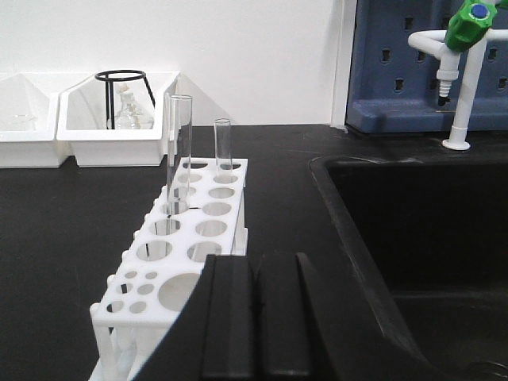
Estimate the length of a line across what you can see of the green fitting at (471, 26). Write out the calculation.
Actual span ≈ 3.8 cm
Opposite edges: (455, 14), (483, 35)
Apparent span = sqrt((483 - 455)^2 + (35 - 14)^2) = 35 px
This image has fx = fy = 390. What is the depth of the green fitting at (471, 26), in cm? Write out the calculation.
Depth = focal length * actual span / apparent span = 390 * 3.8 / 35 = 42.3 cm
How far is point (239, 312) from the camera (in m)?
0.09
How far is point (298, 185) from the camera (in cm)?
57.2
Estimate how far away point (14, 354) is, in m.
0.30
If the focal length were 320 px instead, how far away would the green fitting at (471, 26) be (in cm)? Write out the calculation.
Depth = focal length * actual span / apparent span = 320 * 3.8 / 35 = 34.7 cm
